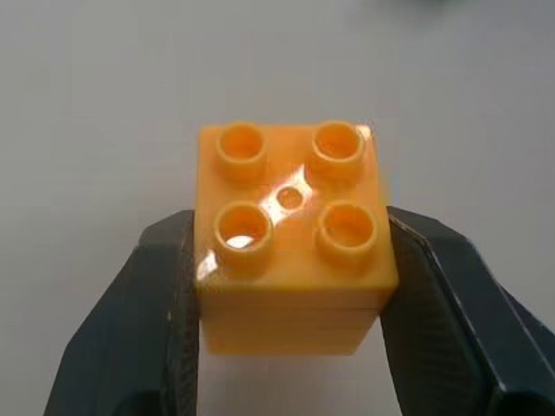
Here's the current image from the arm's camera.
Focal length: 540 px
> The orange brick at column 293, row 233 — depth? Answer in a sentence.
Relative to the camera, the orange brick at column 293, row 233 sits at a depth of 8.6 centimeters.
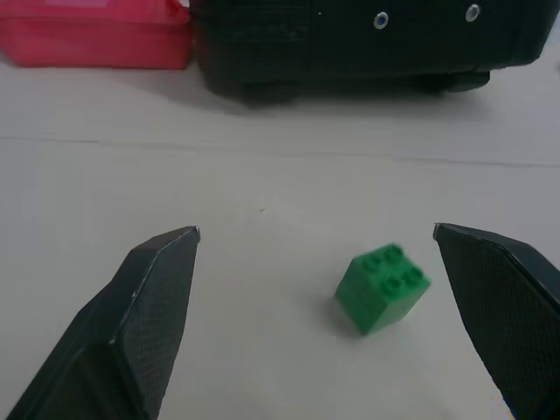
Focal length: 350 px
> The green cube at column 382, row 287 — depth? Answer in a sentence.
Relative to the camera, the green cube at column 382, row 287 sits at a depth of 15.7 centimeters.
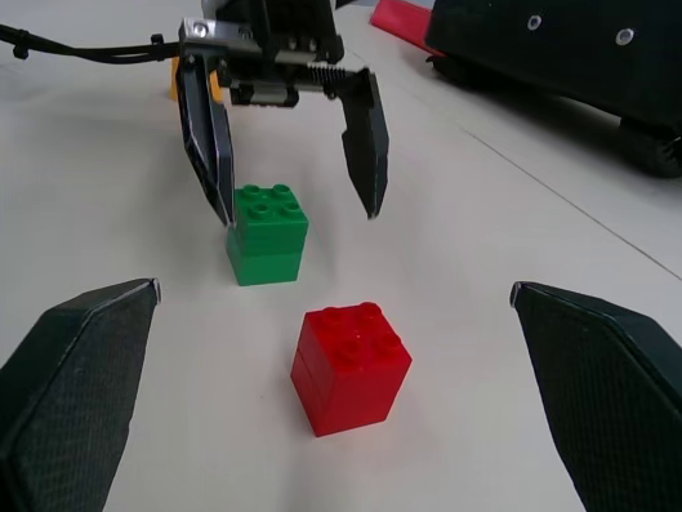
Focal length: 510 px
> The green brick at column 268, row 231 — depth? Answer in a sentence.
Relative to the camera, the green brick at column 268, row 231 sits at a depth of 23.0 centimeters.
